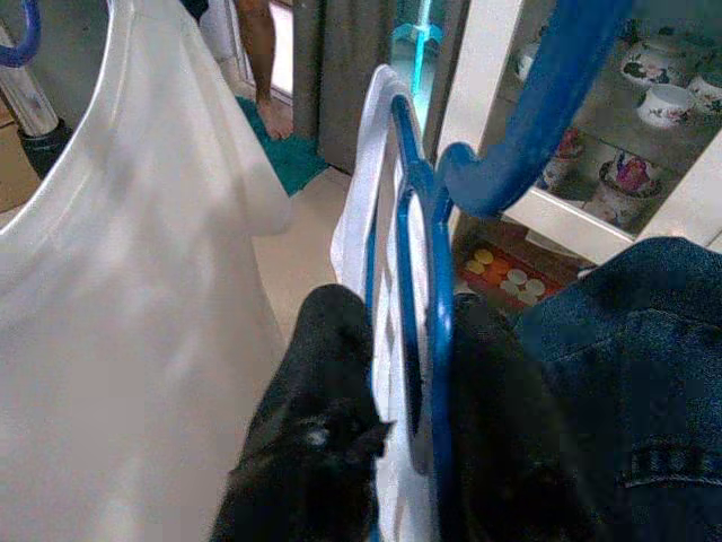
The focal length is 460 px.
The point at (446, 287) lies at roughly 7.4 cm from the camera.
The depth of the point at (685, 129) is 57.7 cm.
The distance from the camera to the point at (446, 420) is 6.9 cm.
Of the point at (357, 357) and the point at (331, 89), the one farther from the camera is the point at (331, 89).
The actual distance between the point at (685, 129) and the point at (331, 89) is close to 79.3 cm.
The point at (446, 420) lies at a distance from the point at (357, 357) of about 1.7 cm.
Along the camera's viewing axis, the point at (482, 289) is 101.4 cm out.
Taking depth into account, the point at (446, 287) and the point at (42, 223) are 23.7 cm apart.
